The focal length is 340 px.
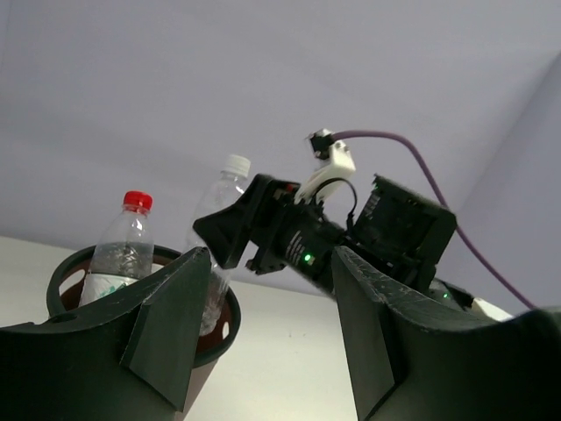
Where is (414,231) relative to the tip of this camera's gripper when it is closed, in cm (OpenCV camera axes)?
(10.4, -0.5, 10.5)

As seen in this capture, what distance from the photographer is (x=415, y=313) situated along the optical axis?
75 millimetres

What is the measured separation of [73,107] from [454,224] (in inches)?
27.42

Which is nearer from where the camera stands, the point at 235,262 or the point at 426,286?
the point at 426,286

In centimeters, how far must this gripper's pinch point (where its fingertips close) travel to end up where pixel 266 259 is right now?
17.4

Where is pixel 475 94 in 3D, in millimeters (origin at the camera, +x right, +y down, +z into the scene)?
(519, -327, 916)

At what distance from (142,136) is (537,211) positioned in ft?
3.213

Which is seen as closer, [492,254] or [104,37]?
[104,37]

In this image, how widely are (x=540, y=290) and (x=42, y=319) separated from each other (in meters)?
1.061

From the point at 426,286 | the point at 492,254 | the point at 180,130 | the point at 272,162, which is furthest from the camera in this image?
the point at 492,254

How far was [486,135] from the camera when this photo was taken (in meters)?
0.988

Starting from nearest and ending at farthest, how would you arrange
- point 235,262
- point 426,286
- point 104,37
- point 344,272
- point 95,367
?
point 95,367 < point 344,272 < point 426,286 < point 235,262 < point 104,37

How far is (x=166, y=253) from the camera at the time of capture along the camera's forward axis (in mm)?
445

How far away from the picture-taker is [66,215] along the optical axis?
0.735 meters

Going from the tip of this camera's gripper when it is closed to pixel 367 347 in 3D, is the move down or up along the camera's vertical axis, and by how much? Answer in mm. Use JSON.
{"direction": "down", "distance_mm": 18}

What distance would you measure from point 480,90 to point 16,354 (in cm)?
109.8

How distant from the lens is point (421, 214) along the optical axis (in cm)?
25.2

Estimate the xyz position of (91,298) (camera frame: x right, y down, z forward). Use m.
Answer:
(-0.190, 0.083, 0.338)

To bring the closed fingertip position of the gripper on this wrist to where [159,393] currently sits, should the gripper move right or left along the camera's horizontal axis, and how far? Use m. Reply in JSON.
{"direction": "left", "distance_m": 0.027}

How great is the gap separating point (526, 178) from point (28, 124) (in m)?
1.179

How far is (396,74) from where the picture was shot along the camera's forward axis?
82.3 cm

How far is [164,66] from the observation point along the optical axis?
66.7 cm

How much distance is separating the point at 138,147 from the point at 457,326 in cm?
75.7

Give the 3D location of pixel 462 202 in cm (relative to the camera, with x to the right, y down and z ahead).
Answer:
(57.1, -4.2, 108.4)

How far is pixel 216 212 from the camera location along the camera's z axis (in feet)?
1.126

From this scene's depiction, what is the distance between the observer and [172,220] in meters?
0.815
